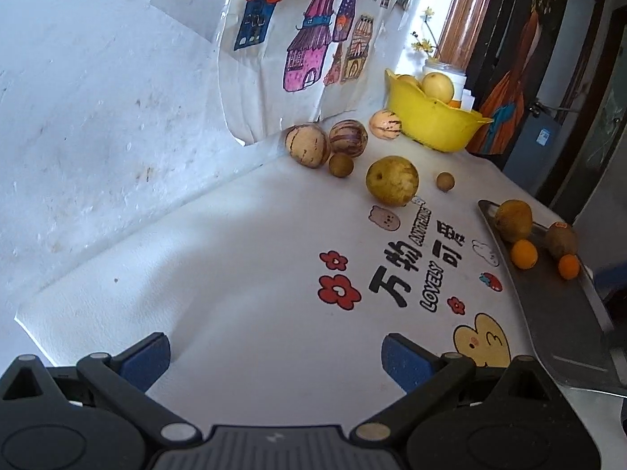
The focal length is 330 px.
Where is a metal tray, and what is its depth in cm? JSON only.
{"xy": [558, 316], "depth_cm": 25.8}
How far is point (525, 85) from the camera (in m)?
0.91
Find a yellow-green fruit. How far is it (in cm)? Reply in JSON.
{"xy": [391, 180], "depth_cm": 28.8}
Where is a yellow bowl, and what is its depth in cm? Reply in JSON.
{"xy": [428, 120], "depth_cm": 47.6}
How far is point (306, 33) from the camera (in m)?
0.25
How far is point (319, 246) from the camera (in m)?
0.25
